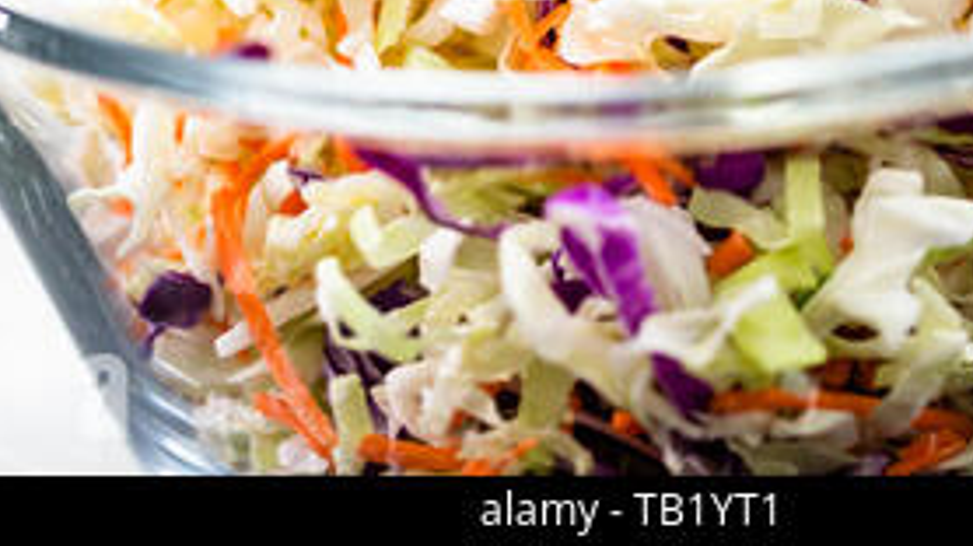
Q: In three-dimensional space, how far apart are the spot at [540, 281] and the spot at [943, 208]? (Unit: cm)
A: 5.1 centimetres
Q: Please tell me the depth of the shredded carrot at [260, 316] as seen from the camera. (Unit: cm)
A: 41.5 centimetres
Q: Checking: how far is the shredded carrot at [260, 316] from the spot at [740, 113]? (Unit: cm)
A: 8.1 centimetres
